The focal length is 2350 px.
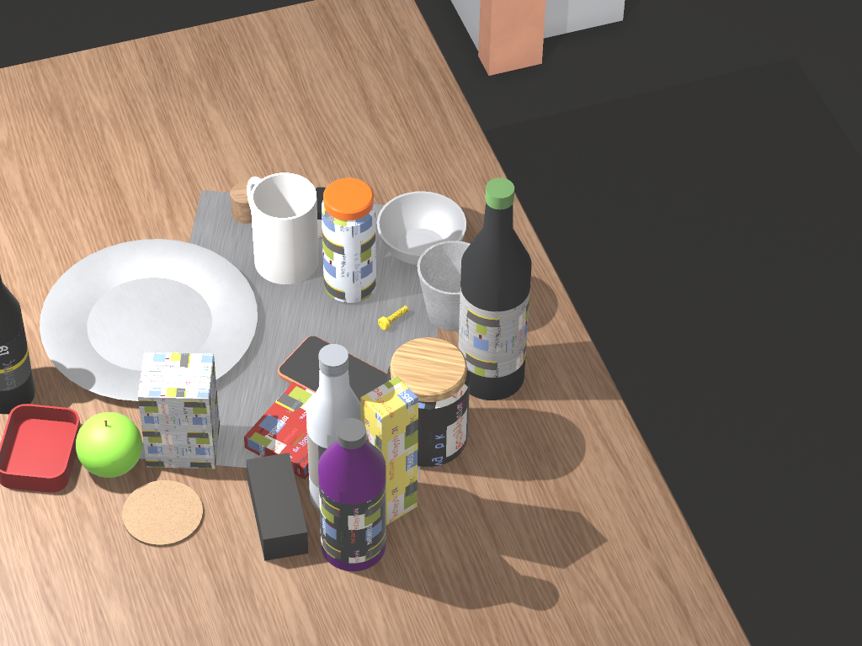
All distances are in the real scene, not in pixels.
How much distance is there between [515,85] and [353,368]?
171.6 cm

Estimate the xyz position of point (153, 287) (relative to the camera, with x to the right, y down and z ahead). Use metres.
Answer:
(-0.324, -0.042, 2.751)

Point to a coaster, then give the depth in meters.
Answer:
(162, 513), 2.534 meters

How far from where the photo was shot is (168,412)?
250.7cm

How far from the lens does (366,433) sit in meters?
2.44

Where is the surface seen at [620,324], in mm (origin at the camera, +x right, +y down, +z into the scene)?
(315, 2, 3912)

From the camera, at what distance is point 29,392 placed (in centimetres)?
262.7

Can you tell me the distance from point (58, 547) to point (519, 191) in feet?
5.79

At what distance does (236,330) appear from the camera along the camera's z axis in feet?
8.85

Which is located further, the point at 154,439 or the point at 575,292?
the point at 575,292

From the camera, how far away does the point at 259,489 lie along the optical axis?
2.52m

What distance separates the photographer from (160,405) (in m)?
2.50

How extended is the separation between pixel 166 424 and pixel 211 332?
0.21 m

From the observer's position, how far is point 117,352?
2.68 m

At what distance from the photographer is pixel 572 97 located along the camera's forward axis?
427.7 centimetres

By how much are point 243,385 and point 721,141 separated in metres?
1.75

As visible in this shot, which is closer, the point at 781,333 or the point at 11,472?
the point at 11,472

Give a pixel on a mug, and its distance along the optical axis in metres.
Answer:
(284,227), 2.690 metres
